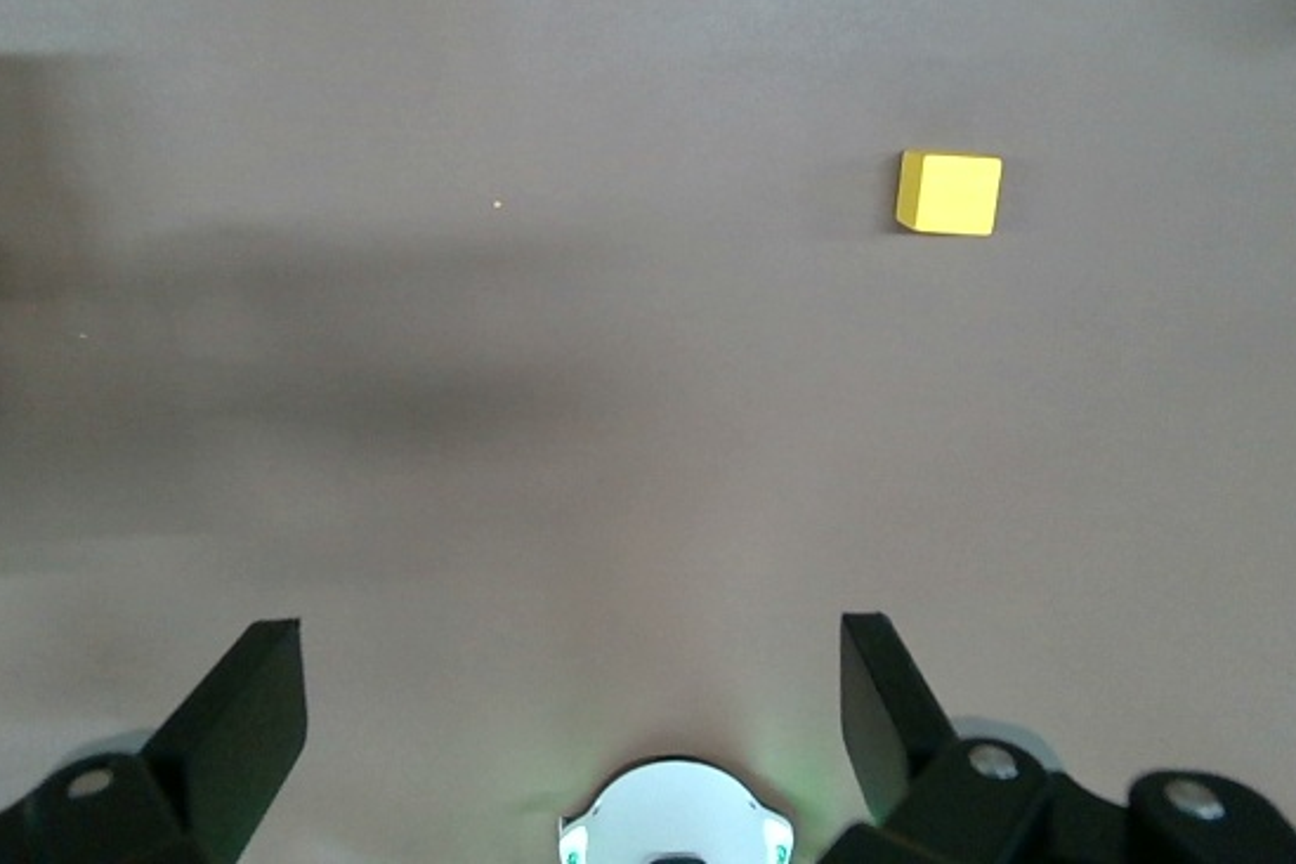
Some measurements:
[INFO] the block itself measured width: 60 millimeters
